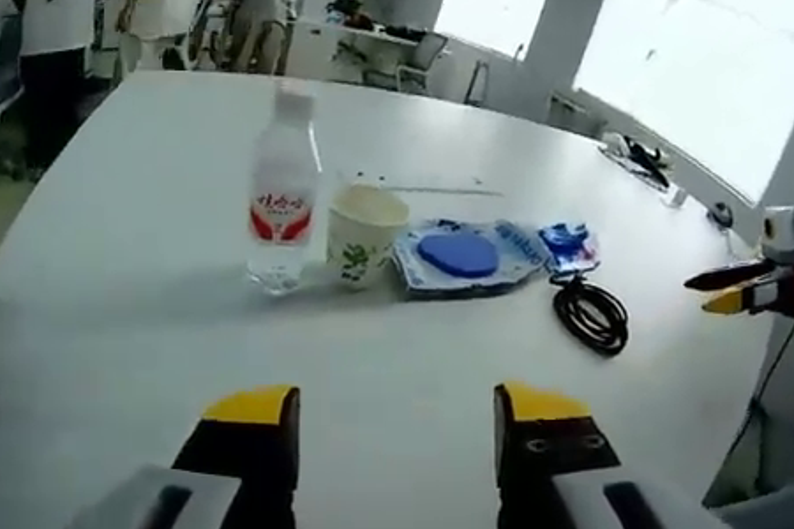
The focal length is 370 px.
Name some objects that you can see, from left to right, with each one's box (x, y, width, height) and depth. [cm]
- clear plastic water bottle: [247, 83, 74, 211]; 25.1 cm
- paper cup: [326, 185, 83, 104]; 29.9 cm
- office chair: [363, 32, 85, 63]; 317.6 cm
- blue wet wipes pack: [393, 220, 156, 78]; 40.6 cm
- small blue packet: [538, 222, 62, 55]; 52.0 cm
- black coiled cable: [551, 277, 77, 79]; 41.6 cm

